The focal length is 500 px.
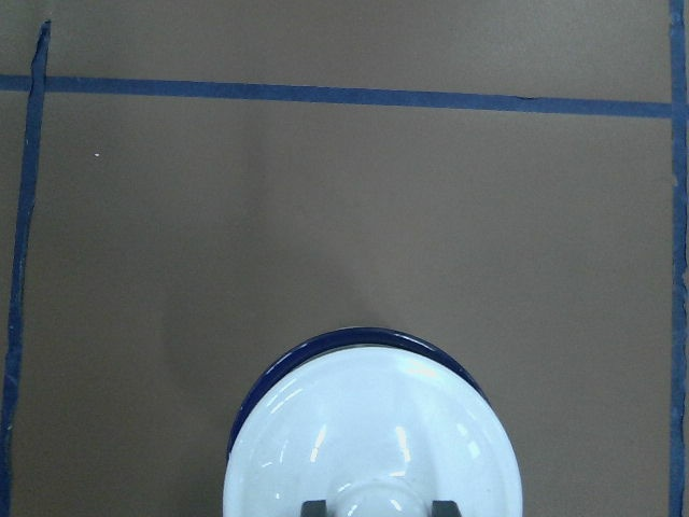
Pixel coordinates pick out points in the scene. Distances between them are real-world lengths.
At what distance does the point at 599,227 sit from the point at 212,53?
0.857 feet

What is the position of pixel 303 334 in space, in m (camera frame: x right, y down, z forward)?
(-0.025, 0.044, 0.301)

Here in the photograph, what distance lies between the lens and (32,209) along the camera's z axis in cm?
30.4

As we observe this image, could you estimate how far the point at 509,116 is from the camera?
12.19 inches

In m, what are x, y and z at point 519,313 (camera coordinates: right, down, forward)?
(0.105, 0.032, 0.303)

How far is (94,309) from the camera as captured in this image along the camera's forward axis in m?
0.30

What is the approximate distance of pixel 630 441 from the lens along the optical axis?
298 millimetres

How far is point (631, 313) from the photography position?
303 mm

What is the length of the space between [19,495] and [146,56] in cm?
27.5

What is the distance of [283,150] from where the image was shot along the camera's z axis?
308mm

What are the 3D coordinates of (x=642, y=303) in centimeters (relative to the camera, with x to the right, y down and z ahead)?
(18.0, 2.5, 30.4)

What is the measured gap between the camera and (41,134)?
12.09 inches

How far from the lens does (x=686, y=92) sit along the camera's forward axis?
0.31 meters

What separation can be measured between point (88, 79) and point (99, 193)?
0.07 m

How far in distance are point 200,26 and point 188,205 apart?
0.11 m

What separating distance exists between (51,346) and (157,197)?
0.358ft

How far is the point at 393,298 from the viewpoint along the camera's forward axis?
0.30 m
